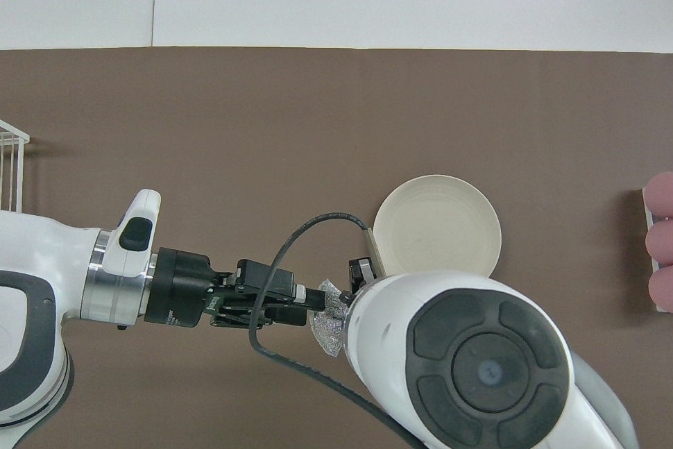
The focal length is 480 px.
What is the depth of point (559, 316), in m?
0.843
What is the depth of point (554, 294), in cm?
84.6
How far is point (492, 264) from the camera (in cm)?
83.8
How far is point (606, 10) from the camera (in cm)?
91.6
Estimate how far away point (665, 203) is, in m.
0.767
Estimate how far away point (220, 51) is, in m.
0.894
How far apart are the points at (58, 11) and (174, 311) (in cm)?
80.5
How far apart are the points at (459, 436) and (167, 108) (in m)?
0.864
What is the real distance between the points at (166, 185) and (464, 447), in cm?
80.9
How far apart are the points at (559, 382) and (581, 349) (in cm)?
73.0
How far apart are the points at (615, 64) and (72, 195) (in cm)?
104.2
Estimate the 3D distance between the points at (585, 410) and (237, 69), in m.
0.848
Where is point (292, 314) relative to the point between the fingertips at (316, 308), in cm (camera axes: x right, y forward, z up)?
-2.8, 1.1, -0.8
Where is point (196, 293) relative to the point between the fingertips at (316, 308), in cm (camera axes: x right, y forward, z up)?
-10.7, -7.8, 2.3
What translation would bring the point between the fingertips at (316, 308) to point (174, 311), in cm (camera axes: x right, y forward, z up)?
-12.8, -8.0, 0.7
